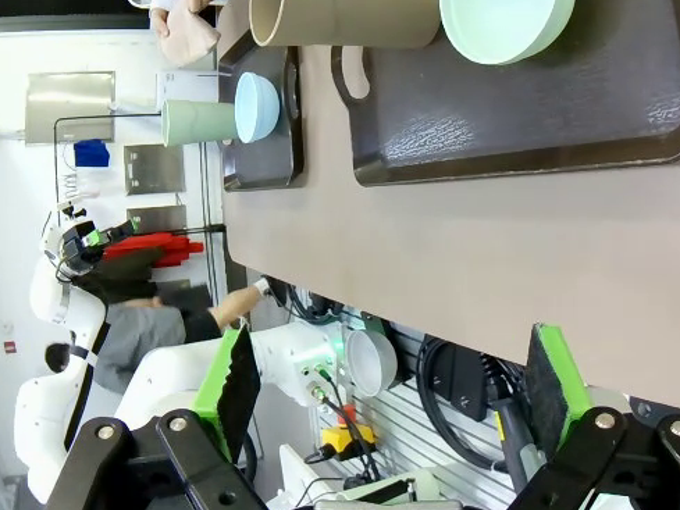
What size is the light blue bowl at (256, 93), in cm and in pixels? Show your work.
Actual size ≈ 10.1 cm
Opposite edges: (257, 75), (257, 139)
Size in the image = 139 − 75 = 64 px
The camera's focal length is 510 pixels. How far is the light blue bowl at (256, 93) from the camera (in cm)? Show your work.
Distance from the camera = focal length × actual size ÷ size in the image = 510 × 10.1 ÷ 64 = 80.5 cm
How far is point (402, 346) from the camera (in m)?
0.818
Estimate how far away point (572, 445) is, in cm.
8.7
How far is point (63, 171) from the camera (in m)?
3.662
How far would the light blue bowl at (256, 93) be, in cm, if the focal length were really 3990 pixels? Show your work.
Distance from the camera = focal length × actual size ÷ size in the image = 3990 × 10.1 ÷ 64 = 629.7 cm
